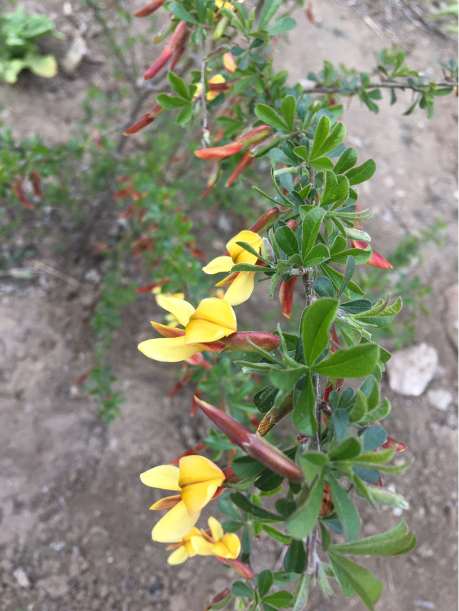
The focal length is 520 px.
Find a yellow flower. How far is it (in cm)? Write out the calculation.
Location: (193, 331)
Endpoints: (141, 351), (232, 310)
Apparent size = √((232 - 141)² + (351 - 310)²) = 100 px
Real size ≈ 2.1 cm
Distance = focal length × real size / apparent size = 520 × 2.1 / 100 = 10.9 cm
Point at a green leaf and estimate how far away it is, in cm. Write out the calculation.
Location: (350, 362)
Endpoints: (313, 370), (378, 355)
Apparent size = √((378 - 313)² + (370 - 355)²) = 67 px
Real size ≈ 1.2 cm
Distance = focal length × real size / apparent size = 520 × 1.2 / 67 = 9.3 cm
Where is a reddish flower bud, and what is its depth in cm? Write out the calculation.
Location: (253, 444)
Endpoints: (197, 401), (302, 480)
Apparent size = √((302 - 197)² + (480 - 401)²) = 131 px
Real size ≈ 2.4 cm
Distance = focal length × real size / apparent size = 520 × 2.4 / 131 = 9.5 cm
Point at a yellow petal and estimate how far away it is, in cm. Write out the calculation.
Location: (170, 348)
Endpoints: (138, 348), (228, 334)
Apparent size = √((228 - 138)² + (348 - 334)²) = 91 px
Real size ≈ 1.9 cm
Distance = focal length × real size / apparent size = 520 × 1.9 / 91 = 10.9 cm
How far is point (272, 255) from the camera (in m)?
0.119
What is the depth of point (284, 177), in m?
0.144
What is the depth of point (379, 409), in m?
0.100
